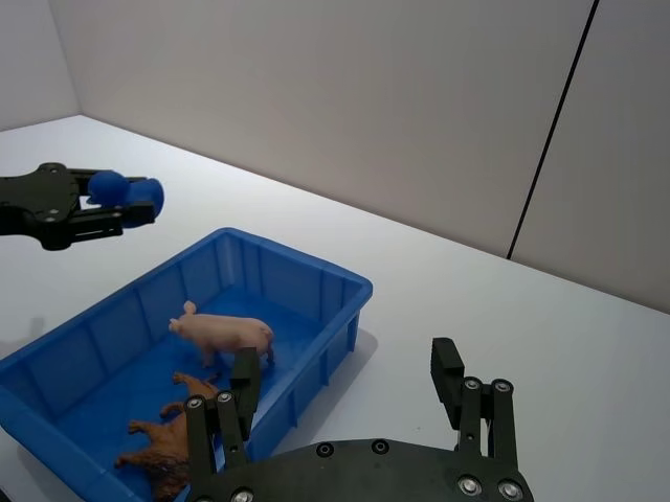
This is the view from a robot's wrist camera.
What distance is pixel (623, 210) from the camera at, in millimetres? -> 444 millimetres from the camera.
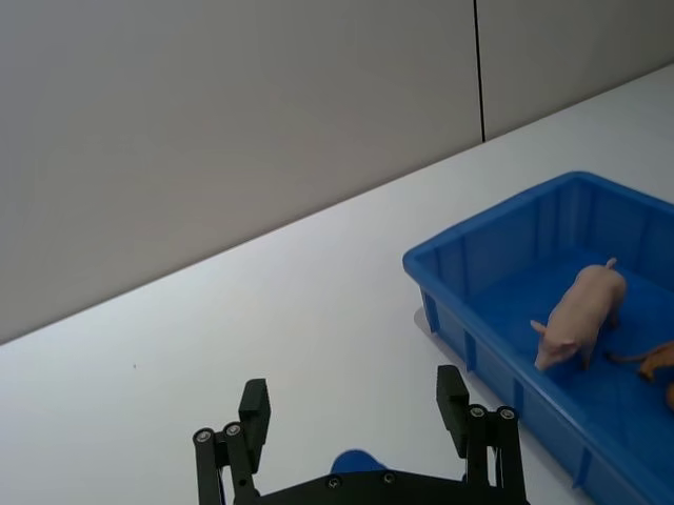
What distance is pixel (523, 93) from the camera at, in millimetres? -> 579 millimetres from the camera.
